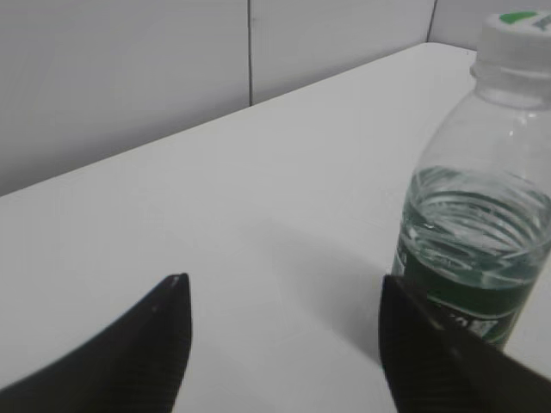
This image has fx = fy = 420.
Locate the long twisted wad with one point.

not in view

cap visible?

yes

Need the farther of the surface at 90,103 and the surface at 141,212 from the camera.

the surface at 90,103

